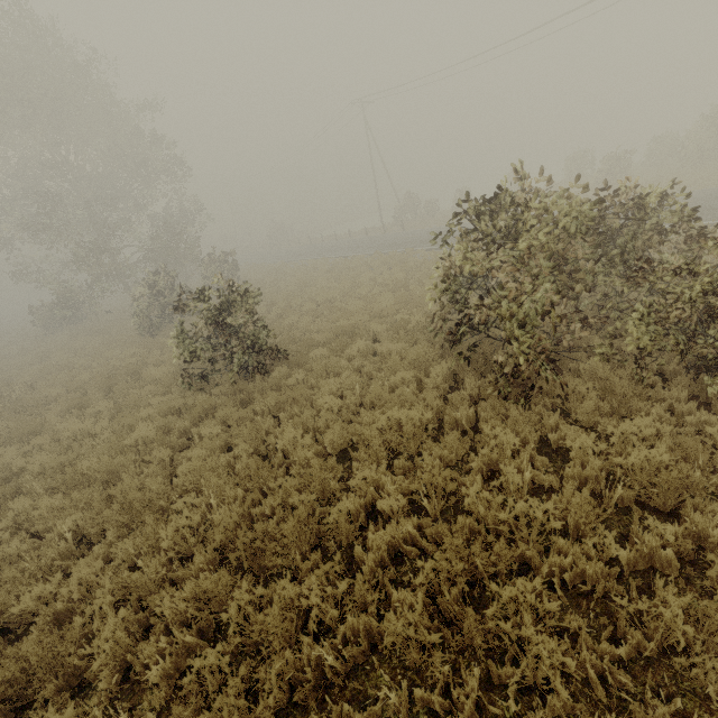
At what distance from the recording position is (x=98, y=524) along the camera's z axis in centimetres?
608

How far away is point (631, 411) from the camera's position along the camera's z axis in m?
5.55

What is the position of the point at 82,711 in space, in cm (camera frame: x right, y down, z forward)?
(-269, 343, 349)

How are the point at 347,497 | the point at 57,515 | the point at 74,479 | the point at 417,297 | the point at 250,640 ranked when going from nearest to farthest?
the point at 250,640
the point at 347,497
the point at 57,515
the point at 74,479
the point at 417,297

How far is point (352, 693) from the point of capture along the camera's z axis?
334cm

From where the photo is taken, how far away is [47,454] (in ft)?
28.3

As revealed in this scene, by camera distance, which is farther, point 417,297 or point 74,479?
point 417,297

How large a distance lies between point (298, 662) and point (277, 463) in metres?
3.32

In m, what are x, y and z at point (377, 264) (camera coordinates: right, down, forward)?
(1.01, -5.15, 19.52)

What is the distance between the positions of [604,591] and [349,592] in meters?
2.66

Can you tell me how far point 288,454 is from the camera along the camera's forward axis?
6488 mm

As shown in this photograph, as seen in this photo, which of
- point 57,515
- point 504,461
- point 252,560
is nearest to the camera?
point 252,560

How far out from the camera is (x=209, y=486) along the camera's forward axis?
6.20 meters

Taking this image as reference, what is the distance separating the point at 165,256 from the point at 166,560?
27.3m

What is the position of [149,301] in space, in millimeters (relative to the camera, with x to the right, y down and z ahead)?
(-11228, -3101, 19266)

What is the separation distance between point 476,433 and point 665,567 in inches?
114

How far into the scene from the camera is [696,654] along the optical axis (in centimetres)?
300

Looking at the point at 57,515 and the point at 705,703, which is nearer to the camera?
the point at 705,703

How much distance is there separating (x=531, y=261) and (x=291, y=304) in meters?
12.1

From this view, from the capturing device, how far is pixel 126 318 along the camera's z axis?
2597cm

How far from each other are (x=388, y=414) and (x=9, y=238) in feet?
105

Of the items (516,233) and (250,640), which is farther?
(516,233)
